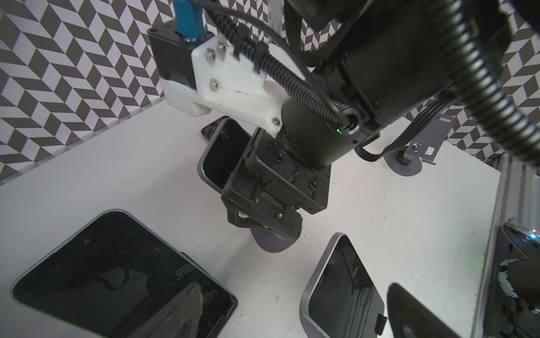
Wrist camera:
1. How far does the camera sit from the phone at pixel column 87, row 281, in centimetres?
Looking through the camera, the phone at pixel column 87, row 281 is about 14.0 cm away.
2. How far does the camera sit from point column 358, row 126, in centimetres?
Looking through the camera, point column 358, row 126 is about 9.8 cm away.
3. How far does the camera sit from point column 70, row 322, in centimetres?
Looking through the camera, point column 70, row 322 is about 13.4 cm away.
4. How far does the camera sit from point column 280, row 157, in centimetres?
Looking through the camera, point column 280, row 157 is about 12.6 cm away.
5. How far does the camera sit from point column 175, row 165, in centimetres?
Looking through the camera, point column 175, row 165 is about 35.8 cm away.
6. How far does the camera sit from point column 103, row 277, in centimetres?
Looking through the camera, point column 103, row 277 is about 14.6 cm away.
